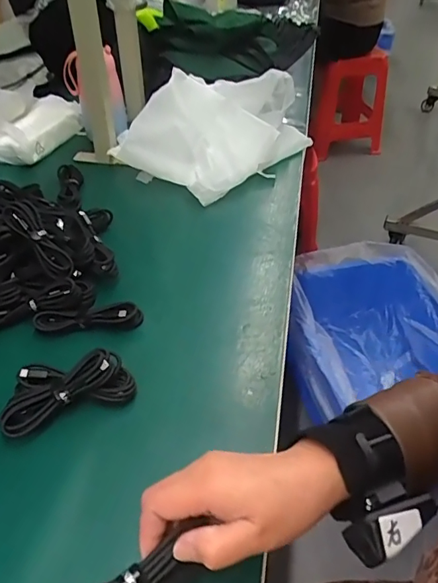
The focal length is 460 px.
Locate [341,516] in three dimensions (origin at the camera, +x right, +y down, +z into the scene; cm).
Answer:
(8.5, 15.6, 32.1)

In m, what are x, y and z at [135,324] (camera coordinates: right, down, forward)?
(-0.094, 0.037, 0.525)

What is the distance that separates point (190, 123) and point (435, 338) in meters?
0.907

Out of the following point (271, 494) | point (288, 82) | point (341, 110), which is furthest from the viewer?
point (341, 110)

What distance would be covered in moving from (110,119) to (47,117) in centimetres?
14.1

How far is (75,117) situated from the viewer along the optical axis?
84.0 centimetres

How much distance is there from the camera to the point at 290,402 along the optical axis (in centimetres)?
126.9

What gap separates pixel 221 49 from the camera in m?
0.947

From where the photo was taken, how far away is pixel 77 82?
0.765 metres

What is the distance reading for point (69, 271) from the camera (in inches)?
21.17

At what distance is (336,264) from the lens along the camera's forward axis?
1.379 meters

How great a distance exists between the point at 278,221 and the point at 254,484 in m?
0.436

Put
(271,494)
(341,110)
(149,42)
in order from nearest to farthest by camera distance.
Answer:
1. (271,494)
2. (149,42)
3. (341,110)

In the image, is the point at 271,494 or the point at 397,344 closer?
the point at 271,494

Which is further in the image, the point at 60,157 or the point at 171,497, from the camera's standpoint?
the point at 60,157

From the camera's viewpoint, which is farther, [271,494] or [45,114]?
[45,114]

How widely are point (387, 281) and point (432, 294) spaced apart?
18.1cm

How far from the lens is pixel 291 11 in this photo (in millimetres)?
1330

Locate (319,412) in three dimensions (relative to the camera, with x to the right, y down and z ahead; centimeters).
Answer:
(24.0, 28.7, 110.2)

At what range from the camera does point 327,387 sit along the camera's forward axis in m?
1.067

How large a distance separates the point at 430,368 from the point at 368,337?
0.220 meters

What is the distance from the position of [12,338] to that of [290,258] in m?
0.349

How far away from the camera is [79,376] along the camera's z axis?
43.1 centimetres
